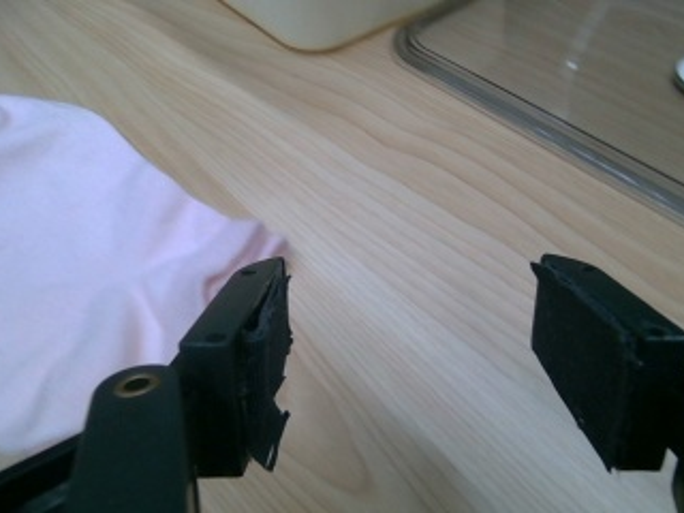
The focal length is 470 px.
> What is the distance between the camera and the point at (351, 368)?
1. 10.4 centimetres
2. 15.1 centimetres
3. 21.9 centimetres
2. 15.1 centimetres
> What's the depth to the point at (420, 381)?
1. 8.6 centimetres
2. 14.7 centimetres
2. 14.7 centimetres
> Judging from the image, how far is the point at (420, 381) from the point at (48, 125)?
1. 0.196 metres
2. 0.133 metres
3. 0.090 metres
1. 0.196 metres
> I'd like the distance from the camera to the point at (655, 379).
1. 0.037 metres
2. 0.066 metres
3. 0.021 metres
2. 0.066 metres
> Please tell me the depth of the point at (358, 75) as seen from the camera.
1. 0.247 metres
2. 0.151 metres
1. 0.247 metres
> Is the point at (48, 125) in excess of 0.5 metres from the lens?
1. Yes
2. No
2. No
